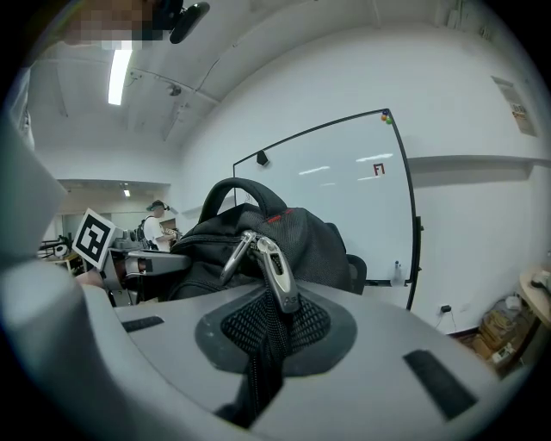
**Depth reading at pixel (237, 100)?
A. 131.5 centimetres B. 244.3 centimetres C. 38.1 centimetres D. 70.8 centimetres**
A

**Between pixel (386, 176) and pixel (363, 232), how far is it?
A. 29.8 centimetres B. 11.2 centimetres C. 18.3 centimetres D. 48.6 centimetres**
A

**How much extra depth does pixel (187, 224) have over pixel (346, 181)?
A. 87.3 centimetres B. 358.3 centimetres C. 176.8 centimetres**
C

